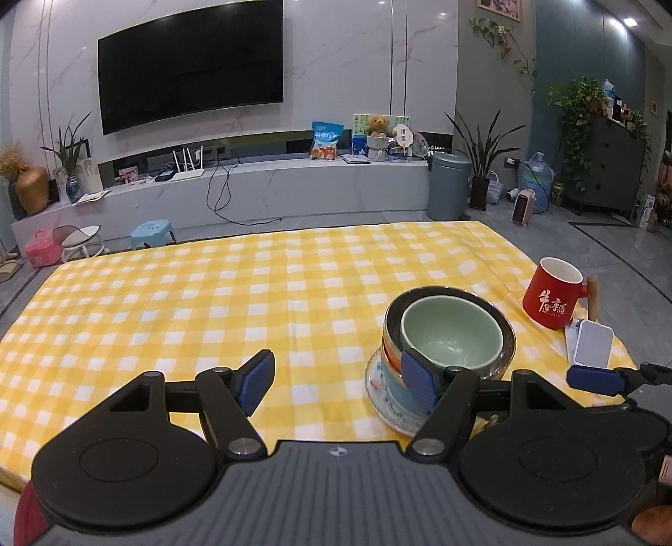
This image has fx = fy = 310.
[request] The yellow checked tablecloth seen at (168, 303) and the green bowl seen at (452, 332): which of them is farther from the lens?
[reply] yellow checked tablecloth
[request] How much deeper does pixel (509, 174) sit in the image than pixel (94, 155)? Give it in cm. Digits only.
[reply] 56
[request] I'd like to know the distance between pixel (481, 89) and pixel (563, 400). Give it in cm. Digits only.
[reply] 240
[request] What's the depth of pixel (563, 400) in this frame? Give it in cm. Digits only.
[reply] 7
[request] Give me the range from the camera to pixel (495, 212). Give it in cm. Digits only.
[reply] 198
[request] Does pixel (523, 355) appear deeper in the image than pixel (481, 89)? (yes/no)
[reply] No.
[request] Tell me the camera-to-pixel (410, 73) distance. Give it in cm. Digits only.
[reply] 169
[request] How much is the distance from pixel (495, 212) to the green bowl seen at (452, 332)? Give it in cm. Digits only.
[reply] 202
